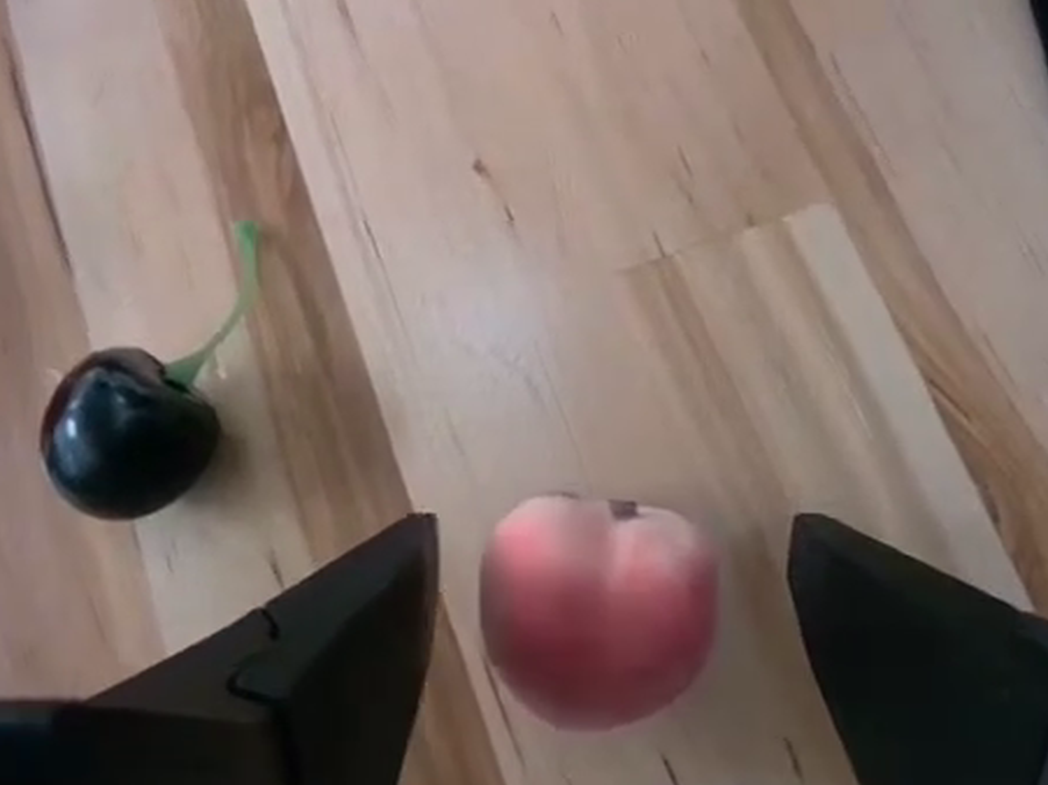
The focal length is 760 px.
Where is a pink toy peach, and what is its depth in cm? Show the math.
Pixel: (598, 607)
Endpoints: (482, 604), (716, 626)
Size in the image = √((716 − 482)² + (626 − 604)²) = 235 px
Actual size ≈ 3.1 cm
Distance from the camera = focal length × actual size ÷ size in the image = 760 × 3.1 ÷ 235 = 10.0 cm
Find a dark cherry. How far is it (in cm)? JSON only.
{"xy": [126, 435], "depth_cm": 10.6}
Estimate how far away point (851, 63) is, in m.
0.14
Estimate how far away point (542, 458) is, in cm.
12.3
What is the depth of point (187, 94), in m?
0.14
